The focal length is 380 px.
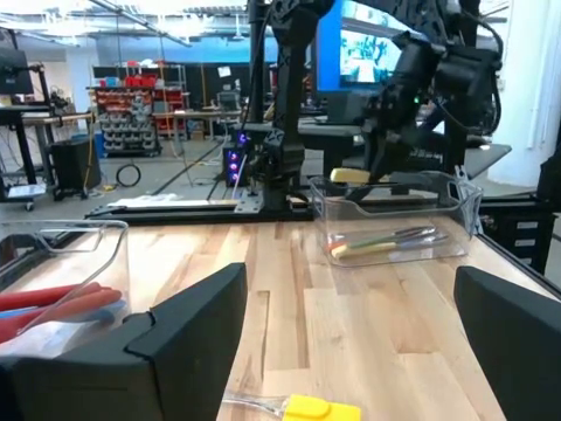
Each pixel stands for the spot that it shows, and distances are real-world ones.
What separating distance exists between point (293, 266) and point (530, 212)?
57.4cm

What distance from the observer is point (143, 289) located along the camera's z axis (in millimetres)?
517

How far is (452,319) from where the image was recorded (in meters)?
0.397

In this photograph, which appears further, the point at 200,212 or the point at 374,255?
the point at 200,212

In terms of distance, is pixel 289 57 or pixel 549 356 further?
pixel 289 57

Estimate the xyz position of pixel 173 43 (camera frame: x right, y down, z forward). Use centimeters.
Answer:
(-127.2, -200.2, 469.8)

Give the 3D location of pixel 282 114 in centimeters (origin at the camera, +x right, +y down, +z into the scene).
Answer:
(0.5, -17.6, 69.6)

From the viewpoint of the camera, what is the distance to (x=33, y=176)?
3584 mm

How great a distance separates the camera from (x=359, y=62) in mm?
960

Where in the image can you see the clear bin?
[455, 205]

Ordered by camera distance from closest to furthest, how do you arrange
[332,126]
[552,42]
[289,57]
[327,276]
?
[327,276], [289,57], [332,126], [552,42]

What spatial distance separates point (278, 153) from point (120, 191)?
318.7 cm

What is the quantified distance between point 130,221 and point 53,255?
155 mm

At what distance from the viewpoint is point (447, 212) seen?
1.817 ft

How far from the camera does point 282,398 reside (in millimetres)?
319

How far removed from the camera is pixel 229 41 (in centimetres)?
469.9

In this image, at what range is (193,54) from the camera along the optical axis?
4.732 metres

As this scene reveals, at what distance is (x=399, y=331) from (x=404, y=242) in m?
0.201

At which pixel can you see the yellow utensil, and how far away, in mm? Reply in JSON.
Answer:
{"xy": [352, 174], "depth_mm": 583}
